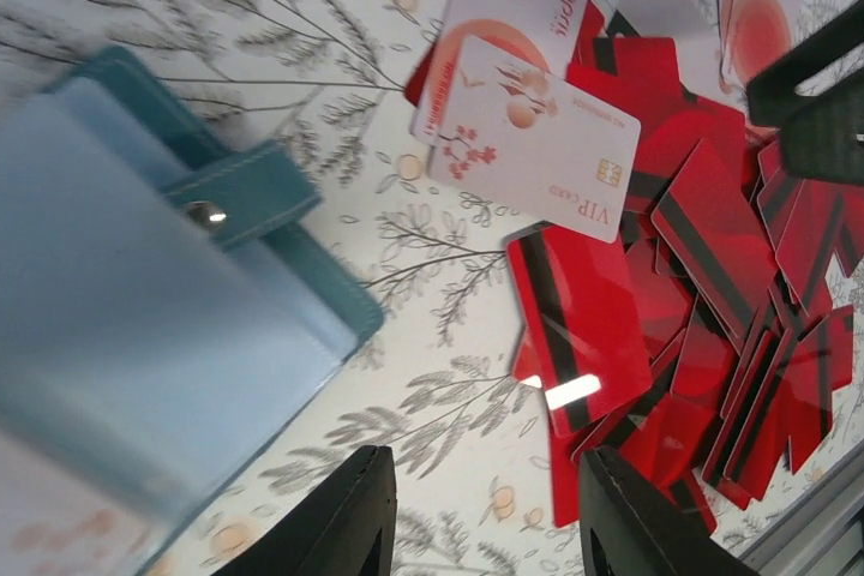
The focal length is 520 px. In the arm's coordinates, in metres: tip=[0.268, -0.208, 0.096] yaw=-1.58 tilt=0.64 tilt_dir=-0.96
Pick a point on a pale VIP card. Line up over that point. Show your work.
Pale VIP card: at (535, 147)
Where the gripper would land: (349, 374)
Error right in the picture ≈ 0.072 m
Error up in the picture ≈ 0.079 m
Picture right, in the arm's axes = (cos(yaw), sin(yaw)) = (cos(-1.58), sin(-1.58)) = (-0.009, -1.000)
Picture up, in the arm's axes = (-sin(yaw), cos(yaw)) = (1.000, -0.009)
Move = error right * picture right + error up * picture up = 0.072 * (-0.009, -1.000) + 0.079 * (1.000, -0.009) = (0.078, -0.073) m
New position = tip + move = (0.268, -0.208) + (0.078, -0.073) = (0.346, -0.281) m
Length of the move = sqrt(0.078^2 + (-0.073)^2) = 0.107 m
Lined up to begin with (within 0.02 m)? 0.107 >= 0.02, so no
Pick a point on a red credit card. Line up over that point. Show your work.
Red credit card: at (577, 305)
Where the gripper would land: (349, 374)
Error right in the picture ≈ 0.094 m
Error up in the picture ≈ 0.017 m
Picture right, in the arm's axes = (cos(yaw), sin(yaw)) = (cos(-1.58), sin(-1.58)) = (-0.009, -1.000)
Picture up, in the arm's axes = (-sin(yaw), cos(yaw)) = (1.000, -0.009)
Move = error right * picture right + error up * picture up = 0.094 * (-0.009, -1.000) + 0.017 * (1.000, -0.009) = (0.016, -0.094) m
New position = tip + move = (0.268, -0.208) + (0.016, -0.094) = (0.284, -0.302) m
Length of the move = sqrt(0.016^2 + (-0.094)^2) = 0.095 m
Lined up to begin with (within 0.02 m)? 0.095 >= 0.02, so no
